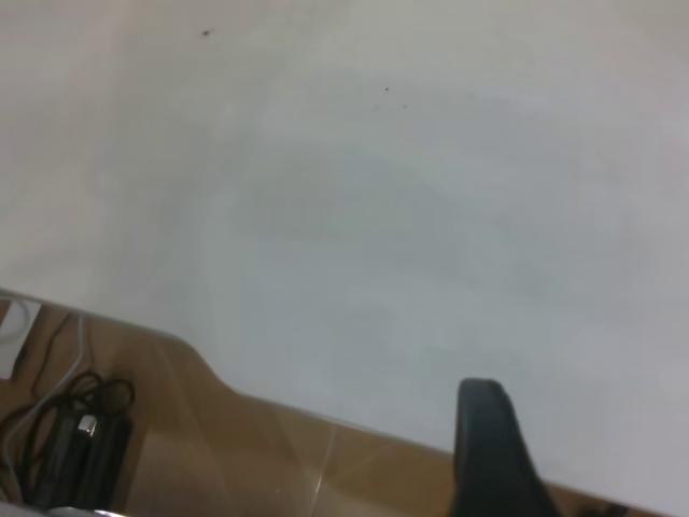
- Of the point at column 382, row 195 and the point at column 520, row 486, which sits deeper in the scene?
- the point at column 382, row 195
- depth check: the point at column 109, row 499 vs the point at column 488, row 141, which is farther
- the point at column 109, row 499
- For my depth test, please say which of the point at column 297, row 458 and the point at column 509, row 57 is the farther object.
- the point at column 297, row 458
- Need depth of the point at column 420, row 355 from the camera. Use cm.
- 47.3 centimeters
